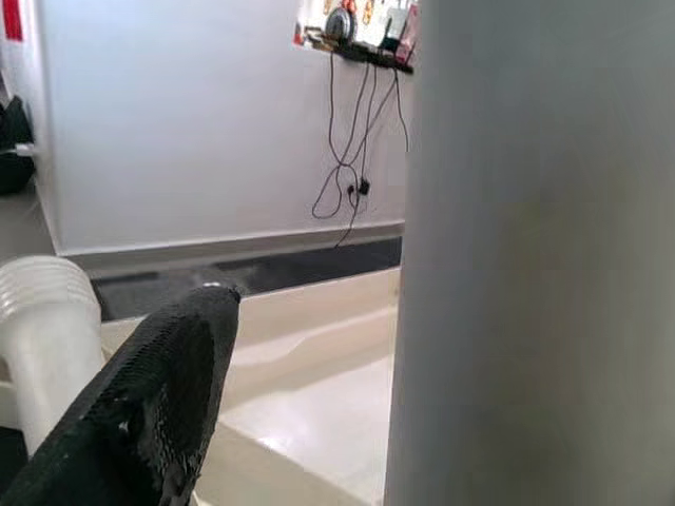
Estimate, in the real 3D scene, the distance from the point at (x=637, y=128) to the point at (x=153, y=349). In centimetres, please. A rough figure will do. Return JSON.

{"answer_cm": 9}

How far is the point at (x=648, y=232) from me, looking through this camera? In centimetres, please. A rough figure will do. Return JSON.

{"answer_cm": 7}

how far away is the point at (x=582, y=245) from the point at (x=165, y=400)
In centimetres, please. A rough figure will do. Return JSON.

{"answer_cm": 7}

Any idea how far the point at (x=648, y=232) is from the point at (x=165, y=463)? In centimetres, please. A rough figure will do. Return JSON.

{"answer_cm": 8}

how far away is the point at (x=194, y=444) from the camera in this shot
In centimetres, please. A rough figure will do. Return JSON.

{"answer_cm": 8}

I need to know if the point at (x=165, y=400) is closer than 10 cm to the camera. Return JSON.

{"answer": true}

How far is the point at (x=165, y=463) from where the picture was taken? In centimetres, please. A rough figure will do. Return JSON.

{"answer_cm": 7}

